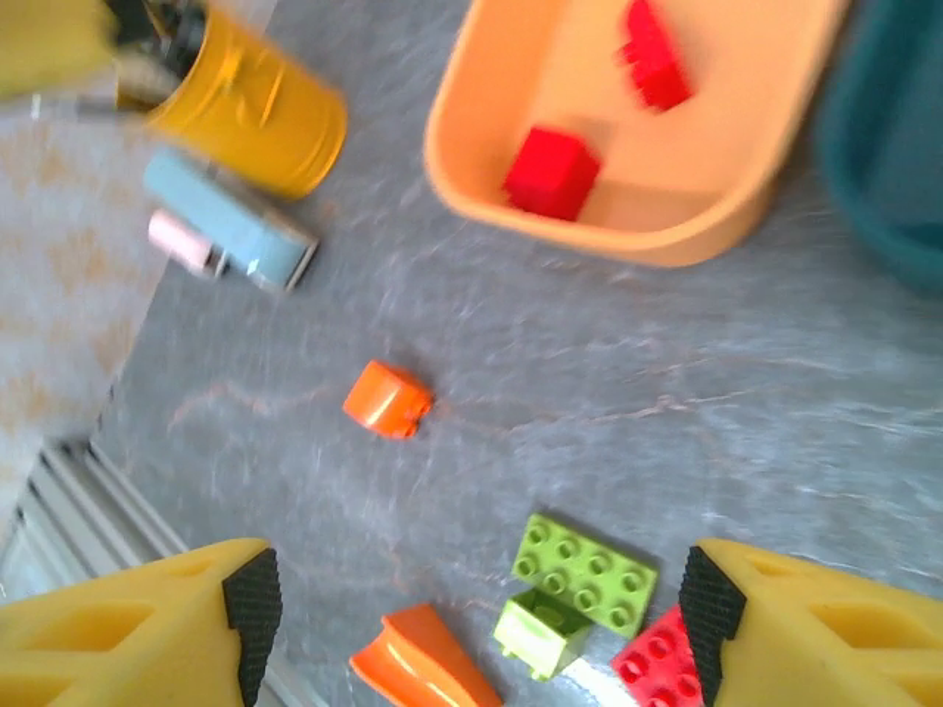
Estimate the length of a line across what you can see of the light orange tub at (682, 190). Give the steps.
Real span ~ 16.2 cm
Edges: (428, 133), (794, 133)
Apparent span = 794 - 428 = 366 px
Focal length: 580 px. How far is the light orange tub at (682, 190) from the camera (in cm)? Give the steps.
Distance from the camera = focal length * real span / apparent span = 580 * 16.2 / 366 = 25.7 cm
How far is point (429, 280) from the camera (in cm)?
35.2
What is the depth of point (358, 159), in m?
0.41
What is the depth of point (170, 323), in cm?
48.7
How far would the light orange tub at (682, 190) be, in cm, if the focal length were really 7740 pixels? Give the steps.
Distance from the camera = focal length * real span / apparent span = 7740 * 16.2 / 366 = 342.6 cm
